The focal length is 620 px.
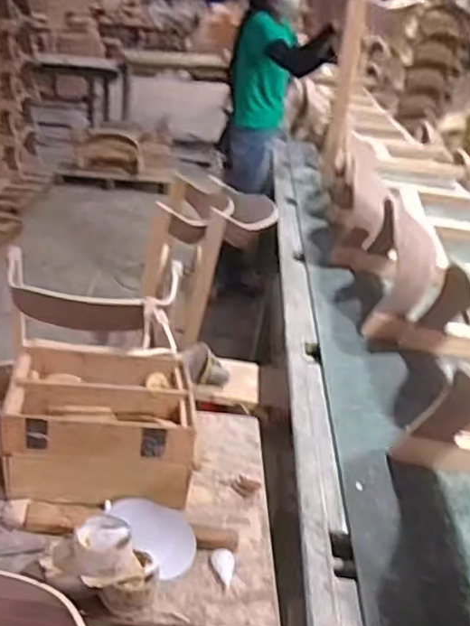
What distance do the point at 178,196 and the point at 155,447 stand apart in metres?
2.08

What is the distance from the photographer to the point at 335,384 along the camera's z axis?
1.47 m

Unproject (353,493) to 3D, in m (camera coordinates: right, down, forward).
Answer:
(0.210, 0.327, 1.110)

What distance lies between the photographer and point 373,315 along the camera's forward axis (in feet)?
5.61

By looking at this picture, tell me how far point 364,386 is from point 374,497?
1.350 feet

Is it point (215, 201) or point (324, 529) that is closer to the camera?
point (324, 529)

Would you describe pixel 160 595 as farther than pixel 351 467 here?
No

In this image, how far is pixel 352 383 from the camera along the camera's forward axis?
1.49m

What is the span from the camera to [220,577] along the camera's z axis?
902 mm

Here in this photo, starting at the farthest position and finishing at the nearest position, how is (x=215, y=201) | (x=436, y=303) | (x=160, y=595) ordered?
(x=215, y=201) → (x=436, y=303) → (x=160, y=595)

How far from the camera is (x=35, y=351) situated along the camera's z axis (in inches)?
44.43

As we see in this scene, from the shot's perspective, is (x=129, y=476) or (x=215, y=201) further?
(x=215, y=201)

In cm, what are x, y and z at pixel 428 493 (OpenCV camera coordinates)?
(34.3, 33.0, 113.3)

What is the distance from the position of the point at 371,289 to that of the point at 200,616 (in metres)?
1.47

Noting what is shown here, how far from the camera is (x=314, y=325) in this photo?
1.73 m

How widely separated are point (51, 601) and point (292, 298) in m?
1.26

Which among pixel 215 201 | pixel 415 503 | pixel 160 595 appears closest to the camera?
pixel 160 595

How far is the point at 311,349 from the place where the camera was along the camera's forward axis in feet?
5.30

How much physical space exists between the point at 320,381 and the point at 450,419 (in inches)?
13.50

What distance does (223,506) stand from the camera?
3.456ft

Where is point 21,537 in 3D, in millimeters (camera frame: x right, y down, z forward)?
(-340, 359, 909)

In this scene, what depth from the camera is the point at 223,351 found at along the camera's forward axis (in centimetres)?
249.7

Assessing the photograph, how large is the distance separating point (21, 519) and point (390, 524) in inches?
24.21
